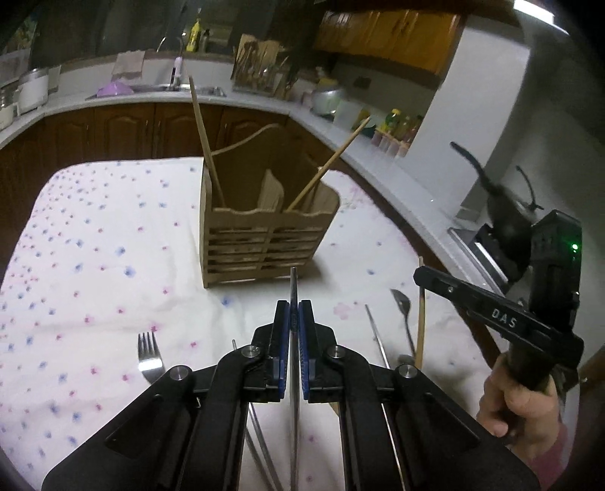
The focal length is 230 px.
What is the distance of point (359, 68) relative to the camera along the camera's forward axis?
1.291m

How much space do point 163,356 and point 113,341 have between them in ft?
0.200

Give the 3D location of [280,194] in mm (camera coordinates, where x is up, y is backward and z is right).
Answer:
(52, -221, -10)

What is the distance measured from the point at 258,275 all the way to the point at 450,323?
1.196 ft

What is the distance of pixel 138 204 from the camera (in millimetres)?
334

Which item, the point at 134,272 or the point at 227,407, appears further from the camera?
the point at 134,272

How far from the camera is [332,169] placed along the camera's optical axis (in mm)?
823

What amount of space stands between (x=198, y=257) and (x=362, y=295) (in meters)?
0.247

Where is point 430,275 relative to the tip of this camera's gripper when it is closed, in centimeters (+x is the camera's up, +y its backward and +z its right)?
(1.2, -4.5, 12.0)

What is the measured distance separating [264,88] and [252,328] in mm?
1567

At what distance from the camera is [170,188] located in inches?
15.14

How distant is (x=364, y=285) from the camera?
14.24 inches

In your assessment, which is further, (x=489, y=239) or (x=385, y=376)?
(x=489, y=239)

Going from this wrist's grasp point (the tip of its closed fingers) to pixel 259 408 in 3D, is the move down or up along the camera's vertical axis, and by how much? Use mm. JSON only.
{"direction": "down", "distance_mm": 122}

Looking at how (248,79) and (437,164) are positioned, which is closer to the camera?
(437,164)

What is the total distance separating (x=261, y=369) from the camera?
69 mm

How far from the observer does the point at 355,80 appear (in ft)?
4.424

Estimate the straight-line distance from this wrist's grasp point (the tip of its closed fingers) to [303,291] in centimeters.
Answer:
19.0

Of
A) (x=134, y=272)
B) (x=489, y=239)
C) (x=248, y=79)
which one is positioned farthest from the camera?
(x=248, y=79)

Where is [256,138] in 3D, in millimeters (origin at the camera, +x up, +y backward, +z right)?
(118, -230, -37)

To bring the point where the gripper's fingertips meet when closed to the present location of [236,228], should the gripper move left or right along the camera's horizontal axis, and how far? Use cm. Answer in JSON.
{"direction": "left", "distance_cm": 5.4}

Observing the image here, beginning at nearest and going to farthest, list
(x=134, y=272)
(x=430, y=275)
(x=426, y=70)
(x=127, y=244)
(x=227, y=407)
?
(x=227, y=407) → (x=430, y=275) → (x=134, y=272) → (x=127, y=244) → (x=426, y=70)

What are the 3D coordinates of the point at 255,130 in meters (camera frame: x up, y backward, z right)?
(0.639, -1.136, -0.195)

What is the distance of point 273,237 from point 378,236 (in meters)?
0.307

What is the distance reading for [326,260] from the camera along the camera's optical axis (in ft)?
1.244

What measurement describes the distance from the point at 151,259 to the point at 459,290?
341mm

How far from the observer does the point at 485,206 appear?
71.7 cm
